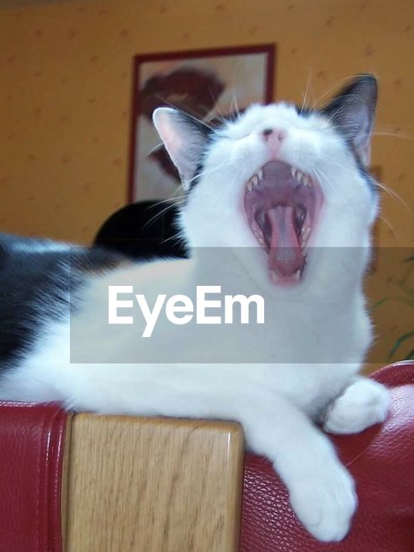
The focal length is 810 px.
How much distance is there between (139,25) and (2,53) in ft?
2.47

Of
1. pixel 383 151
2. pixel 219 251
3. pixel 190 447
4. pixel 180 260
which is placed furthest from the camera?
pixel 383 151

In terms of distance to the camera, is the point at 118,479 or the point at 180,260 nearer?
the point at 118,479

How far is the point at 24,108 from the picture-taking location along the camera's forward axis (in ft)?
12.7

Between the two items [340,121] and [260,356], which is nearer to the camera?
[260,356]

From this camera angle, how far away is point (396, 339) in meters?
3.12

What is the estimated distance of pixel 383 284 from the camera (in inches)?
123

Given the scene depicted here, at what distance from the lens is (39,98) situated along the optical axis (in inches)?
151

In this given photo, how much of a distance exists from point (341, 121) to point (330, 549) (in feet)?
2.01

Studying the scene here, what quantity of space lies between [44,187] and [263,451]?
3.28 m

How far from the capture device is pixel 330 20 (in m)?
3.28

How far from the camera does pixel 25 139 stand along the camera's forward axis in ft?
12.7

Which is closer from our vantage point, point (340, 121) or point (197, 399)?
point (197, 399)

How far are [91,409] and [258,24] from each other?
2.89 m

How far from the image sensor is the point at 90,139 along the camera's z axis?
371 cm

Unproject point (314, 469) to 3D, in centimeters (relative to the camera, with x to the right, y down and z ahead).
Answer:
(7, 13, 54)

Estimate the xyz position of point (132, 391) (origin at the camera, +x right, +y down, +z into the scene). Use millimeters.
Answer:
(-71, 111, 776)

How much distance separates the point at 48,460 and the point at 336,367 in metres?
0.42

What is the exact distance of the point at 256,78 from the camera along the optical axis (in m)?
3.41

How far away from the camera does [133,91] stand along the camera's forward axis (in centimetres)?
364

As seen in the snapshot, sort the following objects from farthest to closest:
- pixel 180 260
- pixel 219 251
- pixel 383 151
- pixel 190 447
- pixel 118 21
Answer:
pixel 118 21, pixel 383 151, pixel 180 260, pixel 219 251, pixel 190 447

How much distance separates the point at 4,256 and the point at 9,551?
1.94 ft

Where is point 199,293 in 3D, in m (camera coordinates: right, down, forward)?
(-0.01, 0.02, 0.87)
